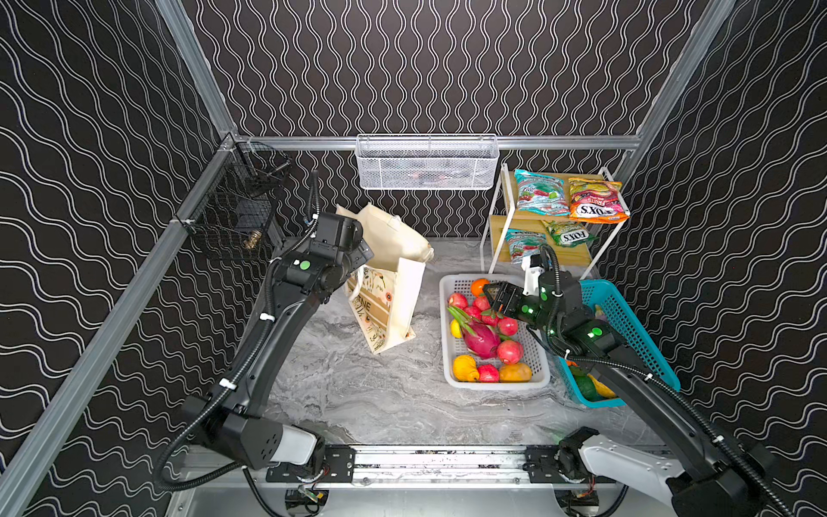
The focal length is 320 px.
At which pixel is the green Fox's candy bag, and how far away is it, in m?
(566, 234), 0.978 m
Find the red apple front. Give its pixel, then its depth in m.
(486, 373), 0.833 m
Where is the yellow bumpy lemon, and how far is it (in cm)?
(464, 368), 84.4 cm
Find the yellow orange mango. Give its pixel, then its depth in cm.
(519, 372), 84.3 cm
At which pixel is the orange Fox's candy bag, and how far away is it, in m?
(592, 200), 0.801 m
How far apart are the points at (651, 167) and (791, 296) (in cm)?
50.6
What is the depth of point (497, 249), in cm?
91.7
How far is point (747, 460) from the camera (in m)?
0.390
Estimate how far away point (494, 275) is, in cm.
99.4
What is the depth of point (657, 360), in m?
0.825
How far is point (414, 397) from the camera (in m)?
0.865
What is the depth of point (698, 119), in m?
0.768
